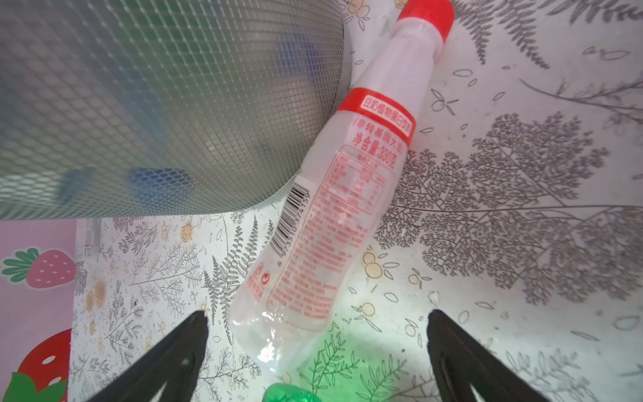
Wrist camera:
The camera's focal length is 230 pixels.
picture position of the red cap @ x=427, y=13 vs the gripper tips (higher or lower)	higher
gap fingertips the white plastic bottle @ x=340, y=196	5.6 cm
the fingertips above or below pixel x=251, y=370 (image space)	above
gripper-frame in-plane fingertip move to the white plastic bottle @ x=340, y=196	1.3 cm right and 3.6 cm up
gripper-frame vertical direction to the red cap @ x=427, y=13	up
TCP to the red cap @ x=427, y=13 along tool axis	9.1 cm
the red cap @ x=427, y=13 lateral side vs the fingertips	right
